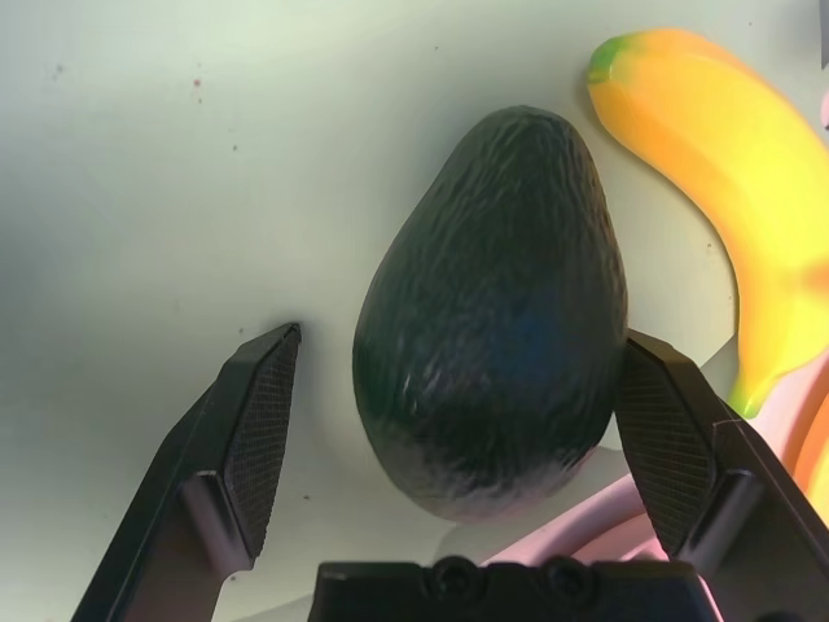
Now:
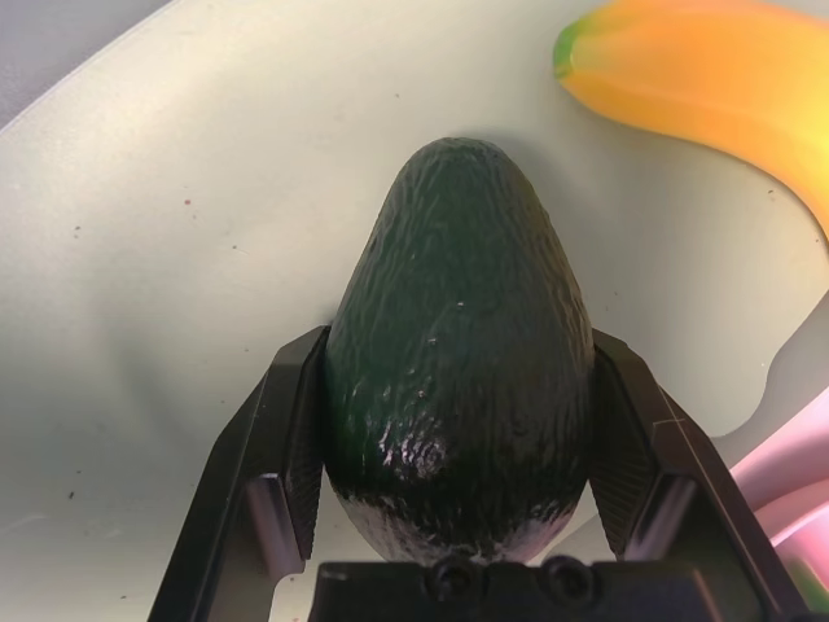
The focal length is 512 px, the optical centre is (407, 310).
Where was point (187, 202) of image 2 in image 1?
[196, 83]
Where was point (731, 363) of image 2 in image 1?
hidden
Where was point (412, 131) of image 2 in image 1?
[445, 88]
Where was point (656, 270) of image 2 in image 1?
hidden
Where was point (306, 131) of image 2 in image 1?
[344, 50]
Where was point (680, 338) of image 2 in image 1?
hidden
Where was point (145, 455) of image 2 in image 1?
[69, 353]
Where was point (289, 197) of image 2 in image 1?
[307, 114]
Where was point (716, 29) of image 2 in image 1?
[731, 84]
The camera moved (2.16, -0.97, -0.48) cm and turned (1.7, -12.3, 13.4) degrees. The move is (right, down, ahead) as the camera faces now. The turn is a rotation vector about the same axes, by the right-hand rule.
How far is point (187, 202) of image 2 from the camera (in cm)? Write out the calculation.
Same point in image 1: (196, 83)
Lens distortion: small
Corrected for the turn = (196, 83) rotated by (-1.7, 12.3, -13.4) degrees = (276, 154)
Shift in x = 276 - 187 = 89 px
Pixels from centre = 276 - 407 = -131 px
Depth = (focal length × move right - pixels from centre × move ahead) / shift = (512 × 2.16 - (-131) × (-0.48)) / 89 = (1105.92 - 62.88) / 89 = 1043.04 / 89 = 11.7 cm
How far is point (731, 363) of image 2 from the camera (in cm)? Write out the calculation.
Same point in image 1: hidden, so can't triangulate
Depth by eye ≈ 16.4 cm
